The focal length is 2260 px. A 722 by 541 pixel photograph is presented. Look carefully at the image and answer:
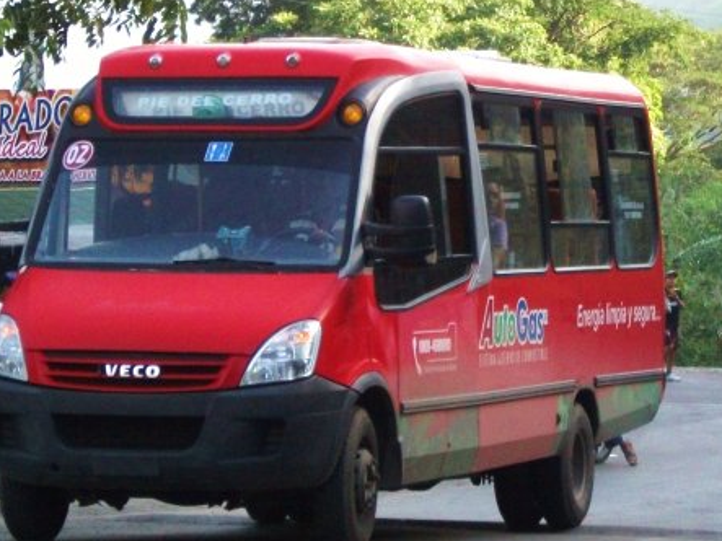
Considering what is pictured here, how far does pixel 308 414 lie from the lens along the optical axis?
1143 cm

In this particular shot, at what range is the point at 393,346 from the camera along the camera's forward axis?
12.3 meters

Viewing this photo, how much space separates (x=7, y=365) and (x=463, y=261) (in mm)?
2926

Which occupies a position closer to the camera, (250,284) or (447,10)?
(250,284)

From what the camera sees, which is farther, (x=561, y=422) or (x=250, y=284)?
(x=561, y=422)

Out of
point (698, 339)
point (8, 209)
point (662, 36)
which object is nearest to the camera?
point (8, 209)

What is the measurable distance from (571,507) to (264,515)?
82.9 inches

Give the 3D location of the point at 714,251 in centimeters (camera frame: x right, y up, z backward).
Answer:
(813, 43, -5203)

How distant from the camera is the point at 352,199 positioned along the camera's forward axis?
1208cm

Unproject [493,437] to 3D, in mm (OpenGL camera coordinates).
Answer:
(800, -1012, -13705)

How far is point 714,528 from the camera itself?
661 inches

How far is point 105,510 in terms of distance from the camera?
668 inches

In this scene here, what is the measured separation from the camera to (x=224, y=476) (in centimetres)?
1140

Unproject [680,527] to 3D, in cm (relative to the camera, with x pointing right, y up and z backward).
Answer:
(237, -190, -1679)

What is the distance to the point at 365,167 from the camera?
12.2 metres

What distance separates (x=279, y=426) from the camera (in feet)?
37.5

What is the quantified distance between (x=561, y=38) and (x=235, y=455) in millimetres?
52124

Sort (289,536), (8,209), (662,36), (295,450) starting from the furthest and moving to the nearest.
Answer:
1. (662,36)
2. (8,209)
3. (289,536)
4. (295,450)

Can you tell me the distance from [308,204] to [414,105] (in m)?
1.14

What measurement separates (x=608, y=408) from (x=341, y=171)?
14.7ft

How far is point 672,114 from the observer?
244 ft

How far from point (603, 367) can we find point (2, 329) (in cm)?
527

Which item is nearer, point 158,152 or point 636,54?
point 158,152
